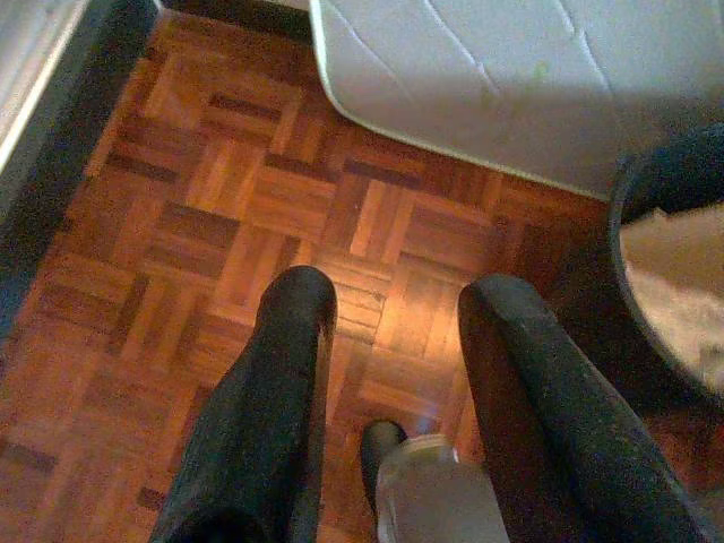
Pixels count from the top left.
Operator: At what distance from the camera does the parquet floor at 203,226 appear? Reply in plain English.
Robot: The picture puts the parquet floor at 203,226 at a depth of 66.7 centimeters.
Operator: What's the spatial distance between the surface at 627,87 and the parquet floor at 203,226? Reply in plain English.
Robot: The straight-line distance between the surface at 627,87 and the parquet floor at 203,226 is 55.0 centimeters.
Operator: Find the depth of the surface at 43,234. Reply in plain English.
Robot: The surface at 43,234 is at a depth of 65.0 centimeters.
Operator: How far does the camera sit from the surface at 80,326? Reply in plain English.
Robot: The distance between the camera and the surface at 80,326 comes out to 63.3 centimeters.
Operator: depth of the surface at 627,87
Reply in plain English.
Robot: The picture puts the surface at 627,87 at a depth of 45.0 centimeters.
Operator: closer one? the surface at 613,236 / the surface at 83,206
Reply in plain English.
Robot: Of the two, the surface at 613,236 and the surface at 83,206, the one nearest the camera is the surface at 613,236.
Operator: For this image, determine the depth of the surface at 420,126. Reply in plain English.
Robot: The z-distance from the camera to the surface at 420,126 is 63.6 centimeters.
Operator: What's the z-distance of the surface at 337,154 from the camera? Reply in plain English.
Robot: The range from the camera to the surface at 337,154 is 69.2 centimeters.
